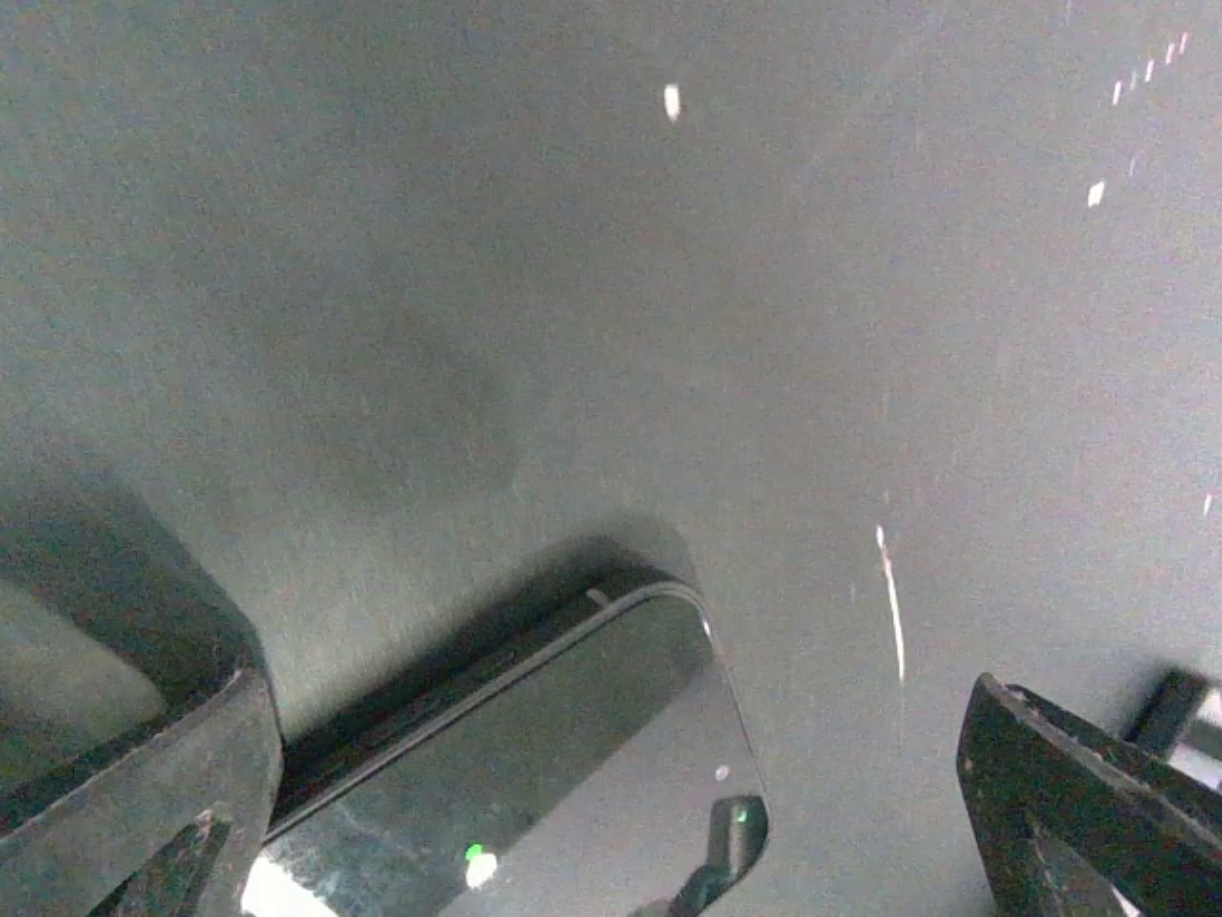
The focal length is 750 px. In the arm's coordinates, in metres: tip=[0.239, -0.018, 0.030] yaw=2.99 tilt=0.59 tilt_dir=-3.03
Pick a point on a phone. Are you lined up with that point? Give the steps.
Phone: at (579, 774)
Going straight down, the gripper lands at: (539, 647)
Gap right in the image ≈ 0.007 m
Gap up in the image ≈ -0.027 m
Image right, in the arm's axes = (cos(yaw), sin(yaw)) = (cos(2.99), sin(2.99)) = (-0.989, 0.151)
Image up, in the arm's axes = (-sin(yaw), cos(yaw)) = (-0.151, -0.989)
Move = gap right × image right + gap up × image up = 0.007 × (-0.989, 0.151) + (-0.027) × (-0.151, -0.989) = (-0.003, 0.028) m
New position = tip + move = (0.239, -0.018) + (-0.003, 0.028) = (0.236, 0.010) m
Length of the move = √((-0.003)² + 0.028²) = 0.028 m
Lined up (within 0.02 m)? 0.028 ≥ 0.02, so no
